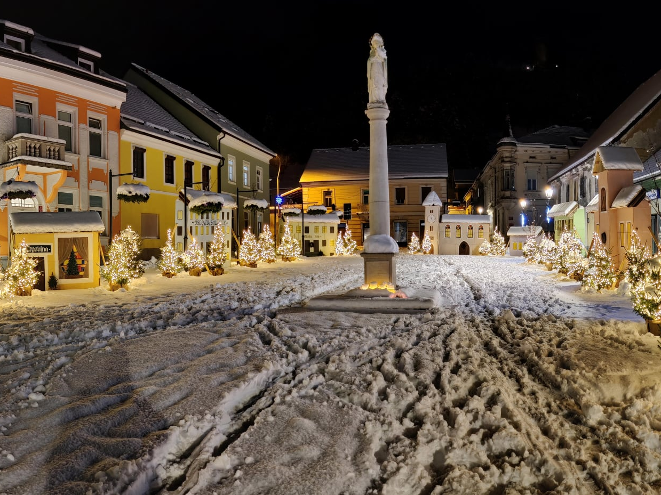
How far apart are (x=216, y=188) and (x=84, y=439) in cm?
2754

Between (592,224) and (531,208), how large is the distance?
79.2 ft

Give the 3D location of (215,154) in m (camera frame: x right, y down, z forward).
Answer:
(-6.69, -5.42, 30.29)

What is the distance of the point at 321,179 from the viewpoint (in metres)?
51.3

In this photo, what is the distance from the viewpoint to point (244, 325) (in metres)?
10.0

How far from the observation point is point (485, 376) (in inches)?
264

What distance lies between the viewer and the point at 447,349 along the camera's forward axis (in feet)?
26.9

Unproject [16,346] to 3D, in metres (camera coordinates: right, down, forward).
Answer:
(-5.10, 1.60, 8.42)

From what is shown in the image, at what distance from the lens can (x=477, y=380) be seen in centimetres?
667

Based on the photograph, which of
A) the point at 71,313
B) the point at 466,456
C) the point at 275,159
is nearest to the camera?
the point at 466,456

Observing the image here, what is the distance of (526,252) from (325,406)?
2686cm

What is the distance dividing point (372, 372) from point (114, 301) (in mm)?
8597

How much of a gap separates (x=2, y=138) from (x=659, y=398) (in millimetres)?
20501

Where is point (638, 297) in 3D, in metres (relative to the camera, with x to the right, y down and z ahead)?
(5.25, 0.85, 8.88)

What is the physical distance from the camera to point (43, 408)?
5.71 m

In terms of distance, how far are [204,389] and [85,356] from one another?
8.53 ft

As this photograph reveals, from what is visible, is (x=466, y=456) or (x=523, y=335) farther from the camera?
(x=523, y=335)

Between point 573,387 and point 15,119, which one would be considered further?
point 15,119

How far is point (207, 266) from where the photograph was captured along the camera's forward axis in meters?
20.4

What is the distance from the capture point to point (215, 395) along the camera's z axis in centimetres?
592

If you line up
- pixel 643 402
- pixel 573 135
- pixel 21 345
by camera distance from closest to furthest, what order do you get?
pixel 643 402 → pixel 21 345 → pixel 573 135

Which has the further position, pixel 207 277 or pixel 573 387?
pixel 207 277

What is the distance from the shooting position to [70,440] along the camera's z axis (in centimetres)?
485
